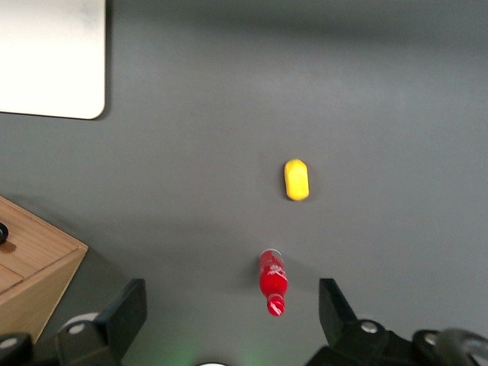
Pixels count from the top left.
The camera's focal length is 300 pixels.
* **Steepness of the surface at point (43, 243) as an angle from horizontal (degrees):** 90
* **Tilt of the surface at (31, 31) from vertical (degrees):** 90
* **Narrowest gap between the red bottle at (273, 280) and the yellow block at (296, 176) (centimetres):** 12.0
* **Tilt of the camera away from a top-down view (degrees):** 9
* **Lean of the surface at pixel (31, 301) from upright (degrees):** 1
